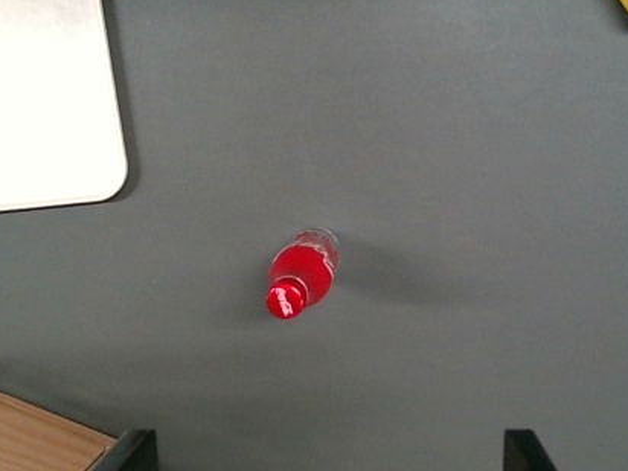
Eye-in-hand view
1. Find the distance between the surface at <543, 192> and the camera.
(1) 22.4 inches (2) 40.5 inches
1
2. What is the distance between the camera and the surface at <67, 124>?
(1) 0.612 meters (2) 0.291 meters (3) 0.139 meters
1
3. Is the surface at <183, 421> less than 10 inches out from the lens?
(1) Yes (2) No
2
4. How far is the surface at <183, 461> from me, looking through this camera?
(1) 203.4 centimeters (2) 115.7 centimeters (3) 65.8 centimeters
3
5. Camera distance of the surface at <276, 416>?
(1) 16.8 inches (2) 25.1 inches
2
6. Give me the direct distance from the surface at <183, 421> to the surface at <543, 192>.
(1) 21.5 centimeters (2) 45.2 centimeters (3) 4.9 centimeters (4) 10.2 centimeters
2
